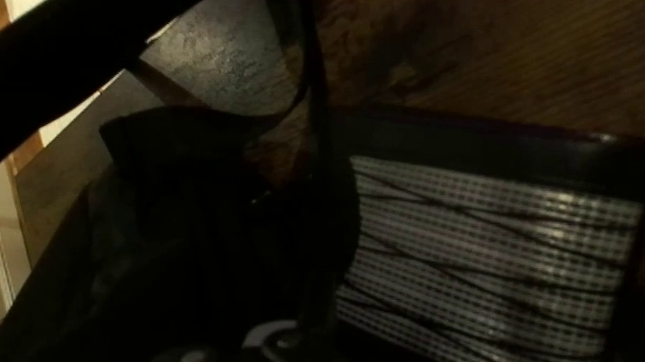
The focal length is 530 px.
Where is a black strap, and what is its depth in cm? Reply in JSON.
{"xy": [48, 75], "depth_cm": 22.4}
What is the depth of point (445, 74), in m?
0.187
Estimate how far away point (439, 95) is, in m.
0.190
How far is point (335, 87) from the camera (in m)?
0.221
